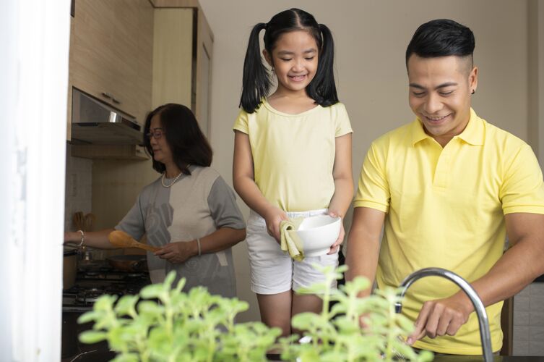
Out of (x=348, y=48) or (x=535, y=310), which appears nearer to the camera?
(x=535, y=310)

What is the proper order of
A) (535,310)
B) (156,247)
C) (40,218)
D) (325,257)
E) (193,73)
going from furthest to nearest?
(193,73) → (535,310) → (156,247) → (325,257) → (40,218)

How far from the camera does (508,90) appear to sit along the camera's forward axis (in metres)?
3.69

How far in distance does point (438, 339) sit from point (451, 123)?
22.0 inches

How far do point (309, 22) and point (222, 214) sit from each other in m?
0.89

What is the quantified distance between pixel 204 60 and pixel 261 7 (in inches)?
24.8

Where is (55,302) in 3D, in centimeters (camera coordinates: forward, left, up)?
(62, 26, -14)

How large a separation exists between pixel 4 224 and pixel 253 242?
3.30 feet

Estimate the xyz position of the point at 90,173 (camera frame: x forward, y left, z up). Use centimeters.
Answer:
(327, 113, 5)

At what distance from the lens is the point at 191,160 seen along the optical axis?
7.13 feet

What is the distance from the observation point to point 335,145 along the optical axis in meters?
1.65

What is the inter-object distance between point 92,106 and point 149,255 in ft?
2.11

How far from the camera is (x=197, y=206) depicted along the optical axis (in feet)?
6.89

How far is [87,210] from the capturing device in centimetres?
321

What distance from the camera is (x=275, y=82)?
149 inches

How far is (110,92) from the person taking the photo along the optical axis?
7.75ft

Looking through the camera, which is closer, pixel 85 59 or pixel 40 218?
pixel 40 218

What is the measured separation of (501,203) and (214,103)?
267 cm

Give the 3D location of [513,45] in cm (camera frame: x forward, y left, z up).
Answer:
(366, -169, 95)

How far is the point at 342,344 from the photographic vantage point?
467 mm

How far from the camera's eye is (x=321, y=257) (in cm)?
154

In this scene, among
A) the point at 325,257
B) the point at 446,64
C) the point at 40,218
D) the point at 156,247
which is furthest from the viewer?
the point at 156,247
